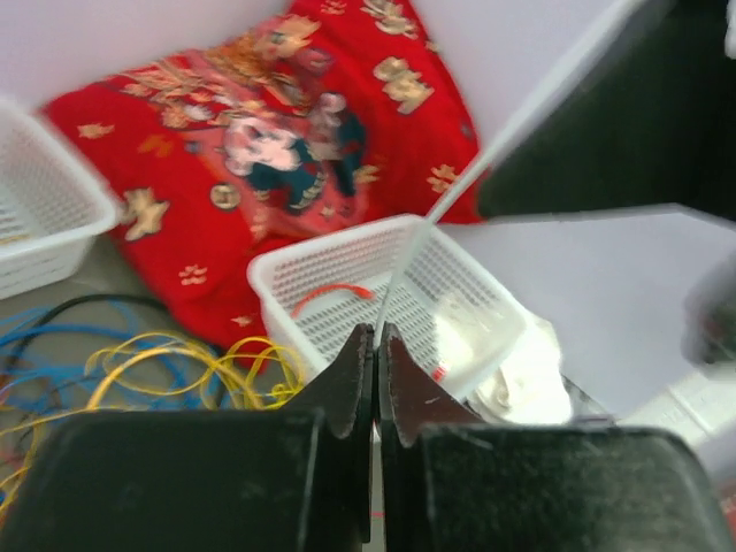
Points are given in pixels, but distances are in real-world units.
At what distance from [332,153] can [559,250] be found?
1.261ft

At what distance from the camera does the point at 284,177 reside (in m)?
0.60

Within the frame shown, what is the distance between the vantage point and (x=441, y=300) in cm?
73.7

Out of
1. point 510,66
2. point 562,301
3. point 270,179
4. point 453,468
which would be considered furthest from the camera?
point 562,301

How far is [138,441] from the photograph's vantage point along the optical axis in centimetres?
3.3

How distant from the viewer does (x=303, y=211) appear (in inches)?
25.45

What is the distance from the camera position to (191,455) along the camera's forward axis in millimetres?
32

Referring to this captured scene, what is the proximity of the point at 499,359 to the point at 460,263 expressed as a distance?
0.17m

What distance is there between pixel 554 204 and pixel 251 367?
0.44 meters

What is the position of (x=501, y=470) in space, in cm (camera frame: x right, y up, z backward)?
(0.9, -1.4, -3.1)

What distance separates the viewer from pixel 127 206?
52.1cm

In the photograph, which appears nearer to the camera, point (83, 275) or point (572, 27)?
point (83, 275)

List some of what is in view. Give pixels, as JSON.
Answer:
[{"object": "thin white cable", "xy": [443, 204]}, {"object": "red cable", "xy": [334, 286]}]

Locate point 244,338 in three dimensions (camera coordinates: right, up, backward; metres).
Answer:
(-0.152, -0.072, -0.526)

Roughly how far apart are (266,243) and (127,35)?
1.111ft

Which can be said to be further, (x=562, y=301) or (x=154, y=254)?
(x=562, y=301)

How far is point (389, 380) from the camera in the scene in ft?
0.31

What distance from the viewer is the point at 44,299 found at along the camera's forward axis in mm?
482
